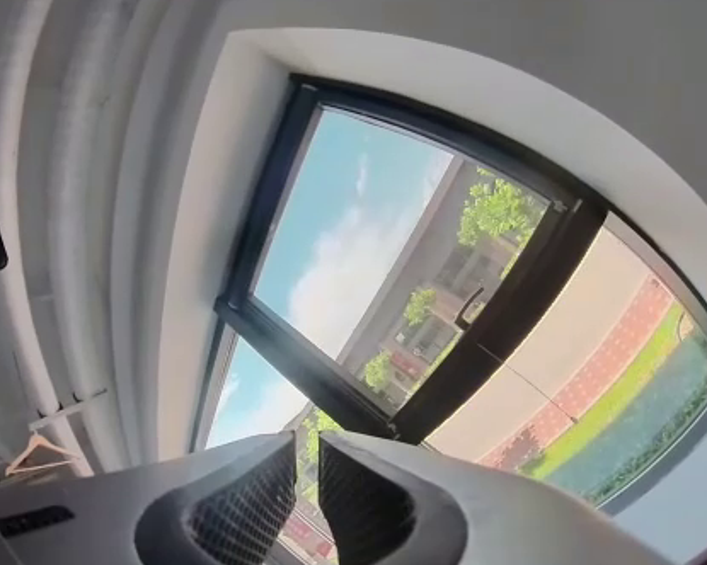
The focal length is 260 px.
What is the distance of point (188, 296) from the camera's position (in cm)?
73.3

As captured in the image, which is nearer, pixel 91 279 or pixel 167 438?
pixel 91 279

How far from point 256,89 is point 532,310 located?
87.9cm

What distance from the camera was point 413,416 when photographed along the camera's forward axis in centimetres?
69.7

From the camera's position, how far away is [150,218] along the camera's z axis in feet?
2.062

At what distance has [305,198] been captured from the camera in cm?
80.1

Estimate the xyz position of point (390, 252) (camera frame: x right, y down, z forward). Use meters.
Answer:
(0.107, -0.085, 0.741)

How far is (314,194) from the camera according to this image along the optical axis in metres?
0.791

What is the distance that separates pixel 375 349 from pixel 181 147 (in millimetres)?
801

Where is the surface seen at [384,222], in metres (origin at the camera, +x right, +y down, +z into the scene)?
(0.088, -0.171, 0.733)

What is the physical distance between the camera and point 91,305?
22.67 inches

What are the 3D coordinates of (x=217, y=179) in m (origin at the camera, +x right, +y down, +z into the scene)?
(-0.364, -0.295, 0.626)

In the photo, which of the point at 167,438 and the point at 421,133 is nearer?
the point at 421,133

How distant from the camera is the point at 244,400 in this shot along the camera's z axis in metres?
1.050

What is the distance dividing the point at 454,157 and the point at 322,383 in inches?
29.39

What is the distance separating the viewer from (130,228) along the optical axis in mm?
620

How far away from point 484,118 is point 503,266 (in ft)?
1.149

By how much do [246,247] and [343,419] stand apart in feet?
2.166

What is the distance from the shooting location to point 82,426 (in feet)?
2.144

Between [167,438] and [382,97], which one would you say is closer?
[382,97]

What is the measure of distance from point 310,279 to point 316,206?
23.7cm
